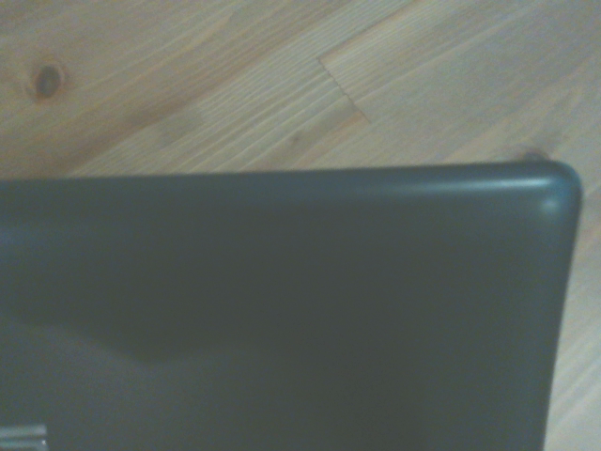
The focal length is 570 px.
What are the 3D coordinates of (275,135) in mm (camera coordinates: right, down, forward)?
(-11, -49, 288)

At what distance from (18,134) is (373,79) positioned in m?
0.179

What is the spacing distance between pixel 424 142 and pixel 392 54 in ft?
0.175

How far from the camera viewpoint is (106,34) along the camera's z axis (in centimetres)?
29.5

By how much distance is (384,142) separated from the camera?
0.960 ft

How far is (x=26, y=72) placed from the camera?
0.284 metres

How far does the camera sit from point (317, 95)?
0.297 metres

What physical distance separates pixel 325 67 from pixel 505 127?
101 mm

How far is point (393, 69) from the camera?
1.005 feet

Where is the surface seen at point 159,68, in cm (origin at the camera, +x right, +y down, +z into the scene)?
(-7.1, -8.4, 29.2)

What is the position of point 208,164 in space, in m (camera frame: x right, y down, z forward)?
(-0.044, -0.033, 0.279)

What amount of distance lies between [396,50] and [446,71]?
0.096 feet

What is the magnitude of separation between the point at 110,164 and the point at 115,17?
0.274ft

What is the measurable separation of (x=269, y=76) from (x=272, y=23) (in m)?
0.032

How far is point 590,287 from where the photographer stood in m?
0.282

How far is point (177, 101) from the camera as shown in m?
0.288

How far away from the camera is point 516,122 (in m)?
0.304

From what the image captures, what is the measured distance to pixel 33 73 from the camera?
11.18 inches
